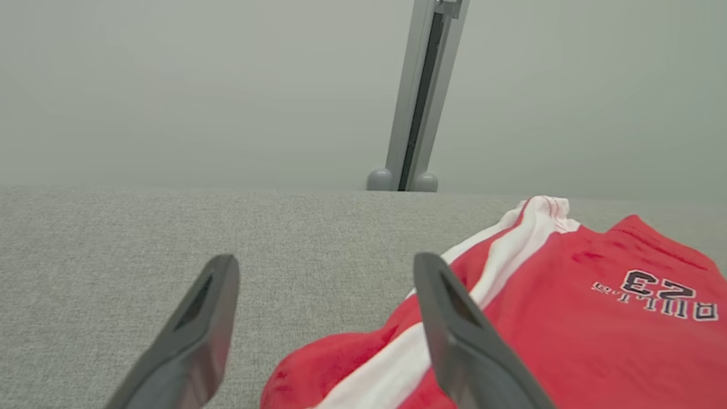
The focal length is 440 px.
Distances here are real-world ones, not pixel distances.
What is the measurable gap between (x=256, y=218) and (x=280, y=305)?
4.09 inches

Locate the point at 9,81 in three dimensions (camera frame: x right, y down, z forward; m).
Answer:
(-0.468, -0.164, 0.560)

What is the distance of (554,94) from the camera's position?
695 millimetres

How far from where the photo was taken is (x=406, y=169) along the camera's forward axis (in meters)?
0.759

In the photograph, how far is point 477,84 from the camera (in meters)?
0.672

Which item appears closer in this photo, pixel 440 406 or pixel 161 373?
pixel 161 373

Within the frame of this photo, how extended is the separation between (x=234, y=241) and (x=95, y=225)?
98 mm

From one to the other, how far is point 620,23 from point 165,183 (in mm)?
702

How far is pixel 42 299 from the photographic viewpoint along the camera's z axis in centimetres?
21.8

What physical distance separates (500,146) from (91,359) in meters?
0.660

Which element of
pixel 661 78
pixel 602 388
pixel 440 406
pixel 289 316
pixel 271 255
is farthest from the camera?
pixel 661 78

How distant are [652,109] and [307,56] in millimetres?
547

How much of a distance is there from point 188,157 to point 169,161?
0.030m

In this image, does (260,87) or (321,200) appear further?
(260,87)

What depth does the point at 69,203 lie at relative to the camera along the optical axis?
31.8cm

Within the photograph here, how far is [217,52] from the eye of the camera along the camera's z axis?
0.595 meters

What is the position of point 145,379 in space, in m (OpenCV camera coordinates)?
(-0.035, 0.028, 0.067)

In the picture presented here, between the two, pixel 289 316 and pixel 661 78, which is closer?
pixel 289 316

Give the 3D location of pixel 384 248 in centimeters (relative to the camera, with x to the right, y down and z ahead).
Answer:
(1.5, 3.0, 30.0)

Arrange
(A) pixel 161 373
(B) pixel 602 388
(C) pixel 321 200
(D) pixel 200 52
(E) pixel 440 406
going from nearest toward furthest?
(A) pixel 161 373
(E) pixel 440 406
(B) pixel 602 388
(C) pixel 321 200
(D) pixel 200 52

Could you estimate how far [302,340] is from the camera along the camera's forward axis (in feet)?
0.704

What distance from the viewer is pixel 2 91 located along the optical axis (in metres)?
0.565

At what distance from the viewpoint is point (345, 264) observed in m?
0.278
